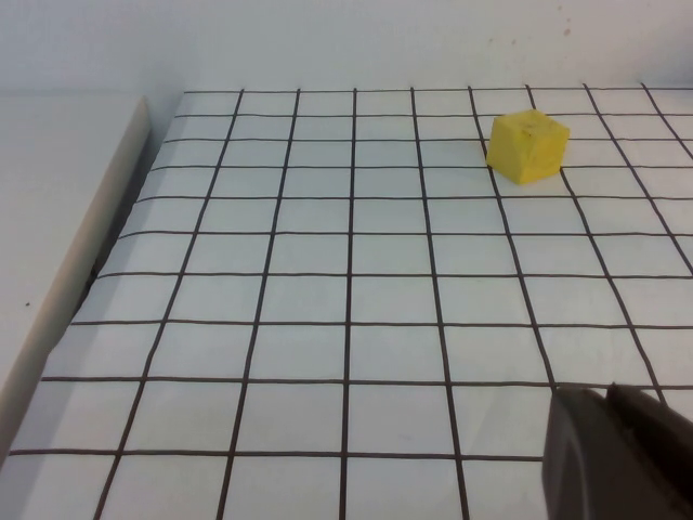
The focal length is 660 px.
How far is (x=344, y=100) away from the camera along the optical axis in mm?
632

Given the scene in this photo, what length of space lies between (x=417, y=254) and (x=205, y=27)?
30.8cm

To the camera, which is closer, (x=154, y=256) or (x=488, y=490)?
(x=488, y=490)

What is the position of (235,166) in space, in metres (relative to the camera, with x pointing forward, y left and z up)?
(0.543, 0.093, 0.083)

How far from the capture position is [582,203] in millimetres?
503

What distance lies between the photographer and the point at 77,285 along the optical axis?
0.45 metres

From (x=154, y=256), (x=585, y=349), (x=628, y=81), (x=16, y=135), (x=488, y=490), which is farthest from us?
(x=628, y=81)

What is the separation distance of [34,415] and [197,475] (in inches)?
3.86

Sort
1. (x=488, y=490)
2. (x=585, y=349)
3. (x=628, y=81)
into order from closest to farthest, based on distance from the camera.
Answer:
(x=488, y=490) < (x=585, y=349) < (x=628, y=81)

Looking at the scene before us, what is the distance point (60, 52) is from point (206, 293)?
33.4 cm

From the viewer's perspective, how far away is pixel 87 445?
0.34 m

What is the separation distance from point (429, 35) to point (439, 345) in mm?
344

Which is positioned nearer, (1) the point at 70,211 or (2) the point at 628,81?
(1) the point at 70,211

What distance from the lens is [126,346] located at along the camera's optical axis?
389mm

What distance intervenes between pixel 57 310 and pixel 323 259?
17.2 cm

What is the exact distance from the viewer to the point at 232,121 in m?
0.60

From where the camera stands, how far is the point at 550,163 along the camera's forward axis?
20.32 inches

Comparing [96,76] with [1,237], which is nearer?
[1,237]

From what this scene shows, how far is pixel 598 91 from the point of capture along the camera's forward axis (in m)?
0.65

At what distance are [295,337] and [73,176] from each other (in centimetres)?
24.8

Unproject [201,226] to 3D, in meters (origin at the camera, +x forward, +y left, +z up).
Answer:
(0.479, 0.107, 0.029)

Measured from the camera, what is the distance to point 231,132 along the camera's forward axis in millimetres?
585

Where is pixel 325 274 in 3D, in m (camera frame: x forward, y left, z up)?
(0.440, 0.016, -0.005)
